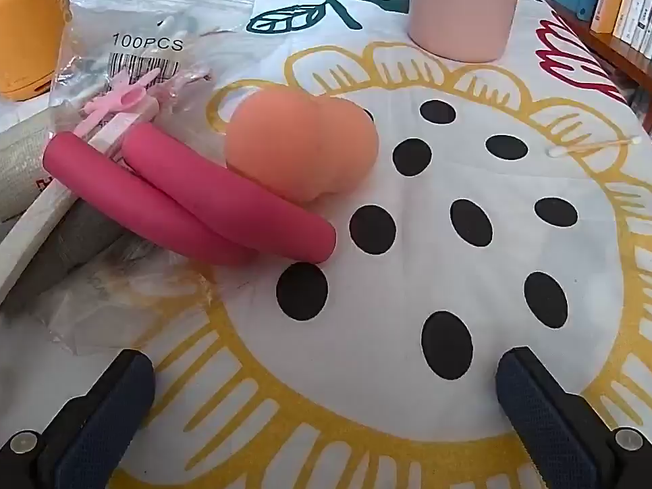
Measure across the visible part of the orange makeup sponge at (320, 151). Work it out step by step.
Actual size: about 5.0 cm
Edge pixels: (227, 130), (373, 163)
Apparent size = sqrt((373 - 227)^2 + (163 - 130)^2) = 150 px
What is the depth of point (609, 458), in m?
0.057
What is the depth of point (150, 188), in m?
0.115
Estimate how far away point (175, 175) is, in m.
0.111
